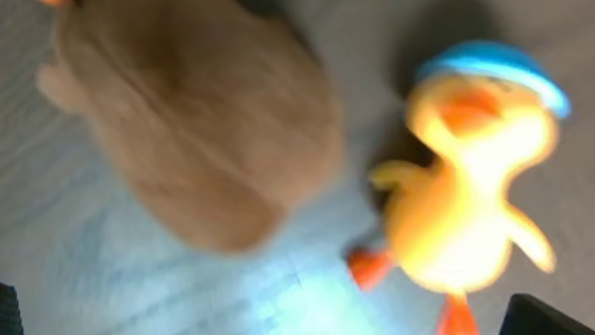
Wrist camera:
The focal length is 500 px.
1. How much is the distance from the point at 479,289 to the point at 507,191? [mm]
Straight line: 53 millimetres.
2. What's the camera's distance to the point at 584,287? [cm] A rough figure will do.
Maybe 28 centimetres.
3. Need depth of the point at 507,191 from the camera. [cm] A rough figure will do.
It's roughly 25 centimetres from the lens.
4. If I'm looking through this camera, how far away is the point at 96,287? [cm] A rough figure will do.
The point at 96,287 sits about 23 centimetres away.
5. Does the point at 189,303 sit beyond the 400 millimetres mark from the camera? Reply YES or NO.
NO.
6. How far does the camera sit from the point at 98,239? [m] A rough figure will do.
Its depth is about 0.23 metres.
